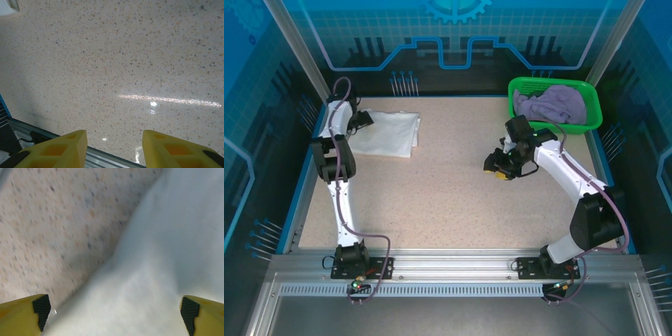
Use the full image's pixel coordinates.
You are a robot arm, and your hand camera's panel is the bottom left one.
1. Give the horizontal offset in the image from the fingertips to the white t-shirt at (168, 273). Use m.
right: 0.049 metres
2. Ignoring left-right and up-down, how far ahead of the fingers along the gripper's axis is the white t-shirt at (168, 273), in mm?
around 34 millimetres
